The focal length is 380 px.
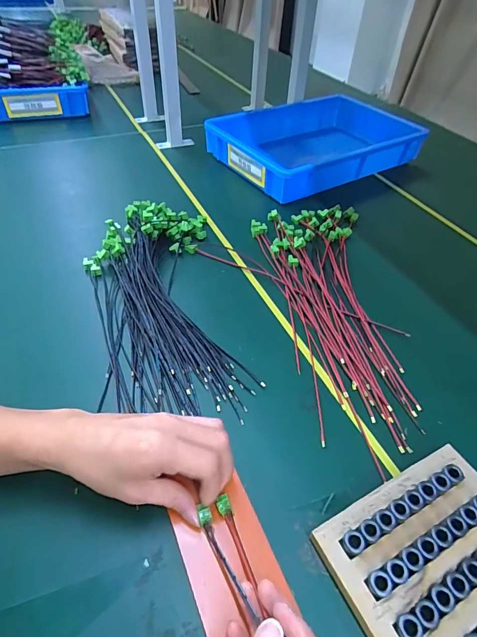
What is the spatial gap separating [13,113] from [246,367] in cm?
85.6

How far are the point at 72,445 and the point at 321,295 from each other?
38.6cm

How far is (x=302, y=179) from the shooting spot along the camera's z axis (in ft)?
2.340

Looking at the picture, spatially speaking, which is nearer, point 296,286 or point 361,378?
point 361,378

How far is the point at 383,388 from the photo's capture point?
451mm

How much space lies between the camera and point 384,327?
0.522 m

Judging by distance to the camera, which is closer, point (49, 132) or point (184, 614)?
point (184, 614)

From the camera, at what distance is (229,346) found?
0.482 meters

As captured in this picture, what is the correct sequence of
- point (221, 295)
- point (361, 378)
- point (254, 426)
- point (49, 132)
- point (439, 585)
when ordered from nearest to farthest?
point (439, 585), point (254, 426), point (361, 378), point (221, 295), point (49, 132)

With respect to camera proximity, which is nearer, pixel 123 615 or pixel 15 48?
pixel 123 615

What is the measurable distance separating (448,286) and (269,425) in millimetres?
395

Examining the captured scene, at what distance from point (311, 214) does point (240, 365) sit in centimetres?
36.0

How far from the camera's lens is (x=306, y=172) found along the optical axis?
700 mm

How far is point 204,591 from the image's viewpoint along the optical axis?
0.304m

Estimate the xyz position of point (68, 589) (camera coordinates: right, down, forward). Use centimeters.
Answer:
(-13.6, 21.7, 30.3)

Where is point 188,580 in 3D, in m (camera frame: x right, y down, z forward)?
(-0.041, 0.216, 0.312)

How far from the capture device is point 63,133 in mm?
879

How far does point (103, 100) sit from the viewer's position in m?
1.045

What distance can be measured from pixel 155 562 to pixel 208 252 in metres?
0.429

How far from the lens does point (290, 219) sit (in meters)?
0.690

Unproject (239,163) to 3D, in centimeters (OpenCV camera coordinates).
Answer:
(0.3, -32.0, 77.9)

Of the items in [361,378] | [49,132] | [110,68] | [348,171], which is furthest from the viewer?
[110,68]

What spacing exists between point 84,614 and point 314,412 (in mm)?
274
